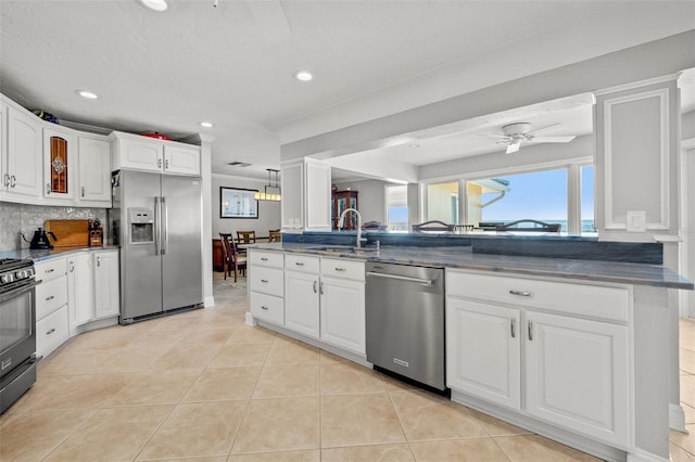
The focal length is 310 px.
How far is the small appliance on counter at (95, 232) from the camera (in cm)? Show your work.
Endpoints: (95, 218), (96, 246)
Real span: about 33.3 cm
Span in pixels = sqrt((96 - 95)^2 + (246 - 218)^2) = 28 px
Distance from the camera = focal length * real span / span in pixels = 310 * 33.3 / 28 = 368.7 cm
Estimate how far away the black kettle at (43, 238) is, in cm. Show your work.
Endpoints: (31, 239), (57, 239)
Real span: about 26.7 cm
Span in pixels = 57 - 31 = 26 px
Distance from the camera = focal length * real span / span in pixels = 310 * 26.7 / 26 = 318.3 cm
